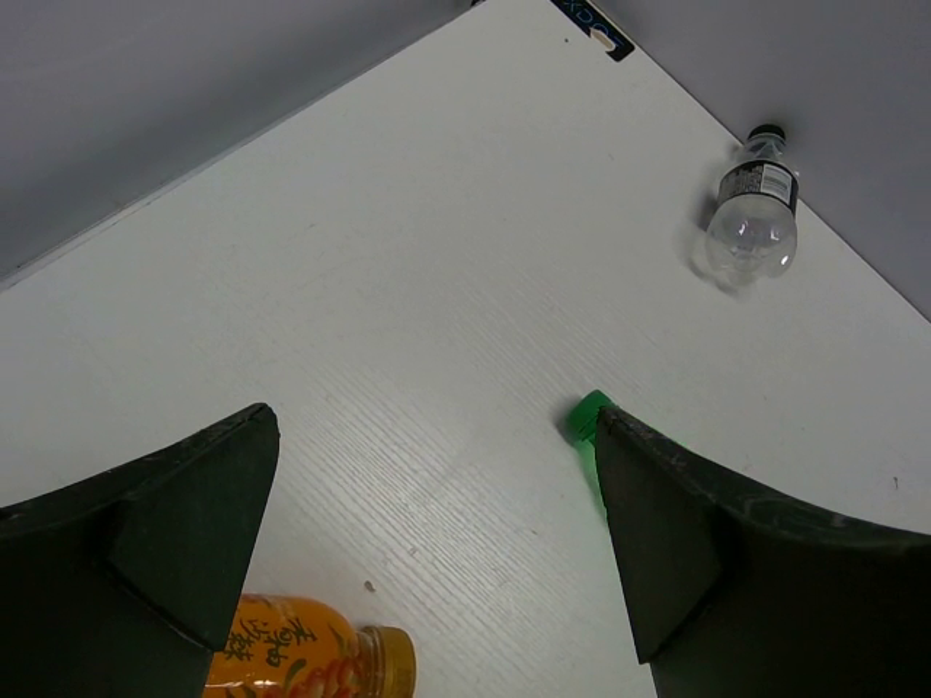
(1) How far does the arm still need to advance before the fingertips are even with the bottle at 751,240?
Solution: 247mm
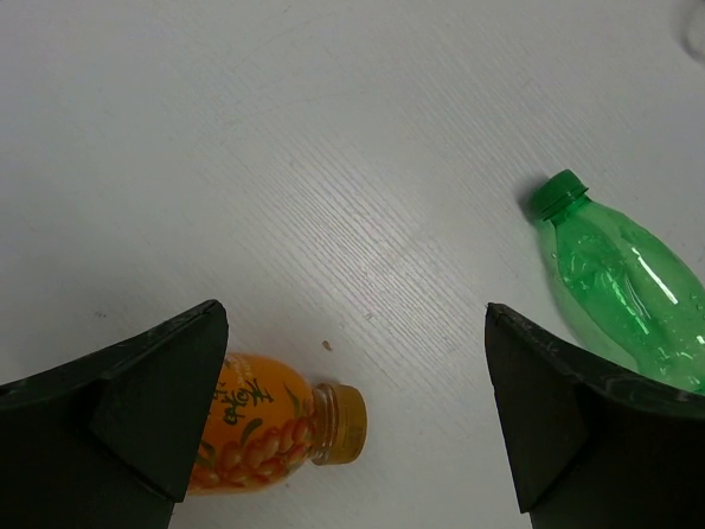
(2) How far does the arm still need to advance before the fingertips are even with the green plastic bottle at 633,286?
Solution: 78mm
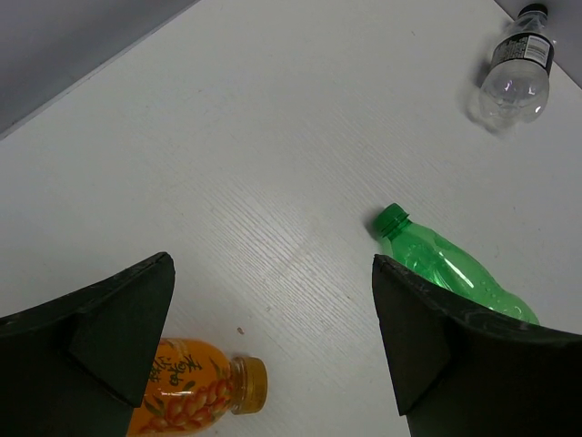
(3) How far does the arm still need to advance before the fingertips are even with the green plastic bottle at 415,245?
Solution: 102mm
